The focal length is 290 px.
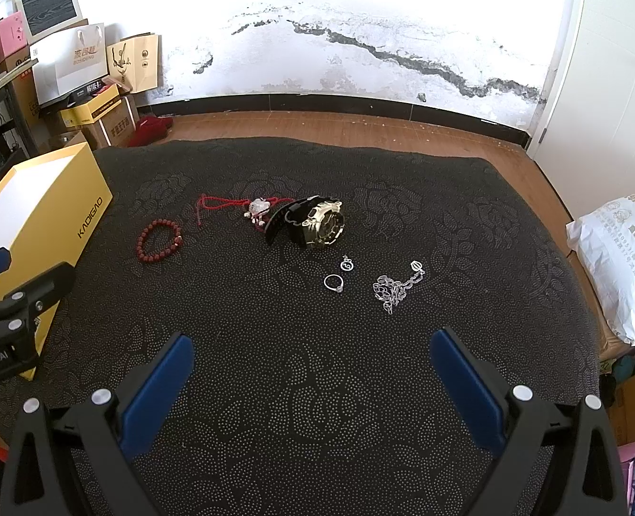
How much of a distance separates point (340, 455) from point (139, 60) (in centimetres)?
179.1

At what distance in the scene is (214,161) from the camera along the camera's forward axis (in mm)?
422

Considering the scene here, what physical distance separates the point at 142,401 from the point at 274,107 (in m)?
1.680

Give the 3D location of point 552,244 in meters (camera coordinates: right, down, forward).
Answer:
(0.356, -0.018, 0.336)

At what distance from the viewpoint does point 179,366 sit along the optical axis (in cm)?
9.5

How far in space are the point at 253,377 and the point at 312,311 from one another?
8.3 centimetres

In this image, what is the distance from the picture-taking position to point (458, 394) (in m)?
0.083

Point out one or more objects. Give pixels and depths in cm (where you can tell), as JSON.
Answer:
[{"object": "small silver charm", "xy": [347, 264], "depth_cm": 30.6}, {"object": "white door", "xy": [634, 60]}, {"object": "silver ring", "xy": [334, 283]}, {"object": "red cord pendant", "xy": [258, 207]}, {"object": "silver chain", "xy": [390, 288]}, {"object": "open yellow box", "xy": [74, 206], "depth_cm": 28.1}]

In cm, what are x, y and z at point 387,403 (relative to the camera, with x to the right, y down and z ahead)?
(5.9, 12.3, 22.0)

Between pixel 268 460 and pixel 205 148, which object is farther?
pixel 205 148

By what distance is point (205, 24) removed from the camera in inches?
42.34

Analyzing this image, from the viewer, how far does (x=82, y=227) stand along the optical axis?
0.991 feet

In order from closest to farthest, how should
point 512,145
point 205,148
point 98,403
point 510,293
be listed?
point 98,403
point 510,293
point 205,148
point 512,145

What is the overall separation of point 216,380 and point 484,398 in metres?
0.221

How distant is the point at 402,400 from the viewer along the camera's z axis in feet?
0.723

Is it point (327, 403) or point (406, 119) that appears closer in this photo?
point (327, 403)

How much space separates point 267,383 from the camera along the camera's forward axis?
0.229 metres

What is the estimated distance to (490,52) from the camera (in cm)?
105.3
